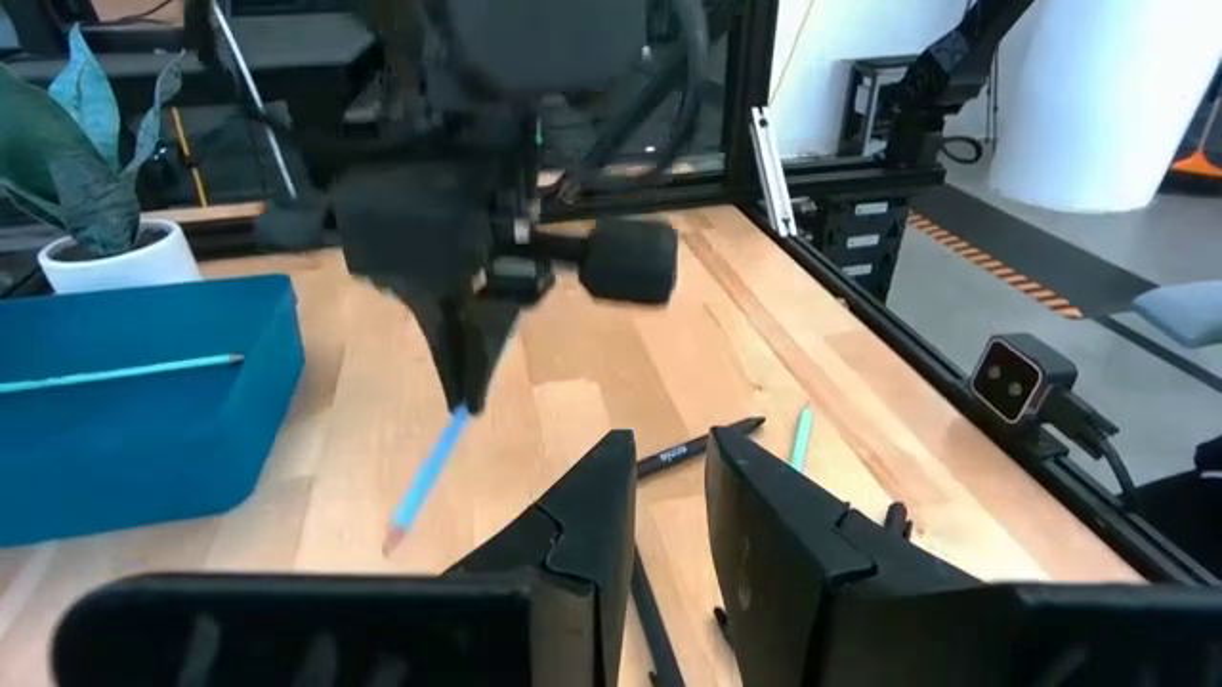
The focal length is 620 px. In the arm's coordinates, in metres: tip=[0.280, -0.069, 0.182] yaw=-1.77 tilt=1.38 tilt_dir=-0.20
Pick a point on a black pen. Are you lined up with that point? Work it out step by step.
Black pen: at (690, 449)
Going straight down, the gripper lands: below the picture
Error right in the picture: about 0.033 m
Error up in the picture: about 0.214 m
Picture right, in the arm's axes = (cos(yaw), sin(yaw)) = (cos(-1.77), sin(-1.77)) = (-0.198, -0.980)
Picture up, in the arm's axes = (-sin(yaw), cos(yaw)) = (0.980, -0.198)
Move = error right * picture right + error up * picture up = 0.033 * (-0.198, -0.980) + 0.214 * (0.980, -0.198) = (0.203, -0.075) m
Goal = tip + move = (0.280, -0.069) + (0.203, -0.075) = (0.483, -0.144) m
Length of the move = sqrt(0.203^2 + (-0.075)^2) = 0.216 m
Lined up (within 0.02 m)? 0.216 >= 0.02, so no
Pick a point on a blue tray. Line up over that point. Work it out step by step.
Blue tray: at (134, 451)
Going straight down, the gripper lands: below the picture
Error right in the picture: about -0.260 m
Error up in the picture: about 0.161 m
Picture right, in the arm's axes = (cos(yaw), sin(yaw)) = (cos(-1.77), sin(-1.77)) = (-0.198, -0.980)
Picture up, in the arm's axes = (-sin(yaw), cos(yaw)) = (0.980, -0.198)
Move = error right * picture right + error up * picture up = -0.260 * (-0.198, -0.980) + 0.161 * (0.980, -0.198) = (0.209, 0.223) m
Goal = tip + move = (0.280, -0.069) + (0.209, 0.223) = (0.489, 0.154) m
Length of the move = sqrt(0.209^2 + 0.223^2) = 0.306 m
Lined up before moving (within 0.02 m)? 0.306 >= 0.02, so no
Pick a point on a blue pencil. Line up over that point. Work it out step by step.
Blue pencil: at (405, 516)
Going straight down, the gripper lands: below the picture
Error right in the picture: about -0.133 m
Error up in the picture: about 0.170 m
Picture right, in the arm's axes = (cos(yaw), sin(yaw)) = (cos(-1.77), sin(-1.77)) = (-0.198, -0.980)
Picture up, in the arm's axes = (-sin(yaw), cos(yaw)) = (0.980, -0.198)
Move = error right * picture right + error up * picture up = -0.133 * (-0.198, -0.980) + 0.170 * (0.980, -0.198) = (0.193, 0.097) m
Goal = tip + move = (0.280, -0.069) + (0.193, 0.097) = (0.473, 0.028) m
Length of the move = sqrt(0.193^2 + 0.097^2) = 0.216 m
Lined up before moving (within 0.02 m)? 0.216 >= 0.02, so no
